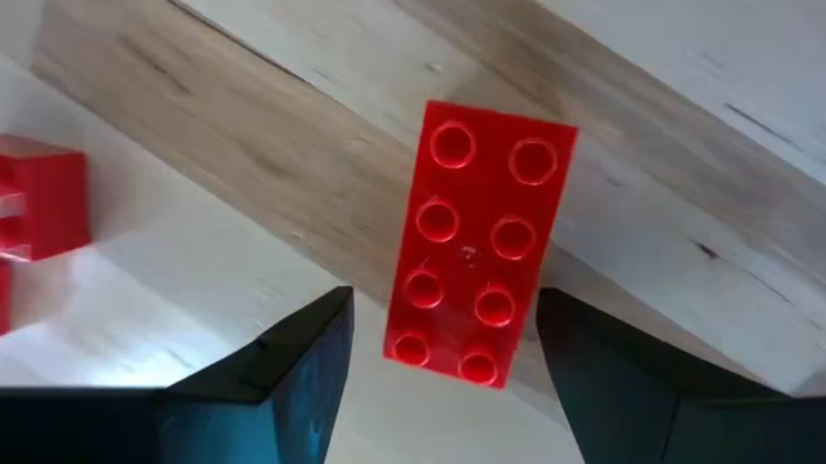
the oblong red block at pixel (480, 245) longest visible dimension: 6 centimetres.
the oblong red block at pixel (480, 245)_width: 3 centimetres.
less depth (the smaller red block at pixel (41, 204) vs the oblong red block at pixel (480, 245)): The oblong red block.
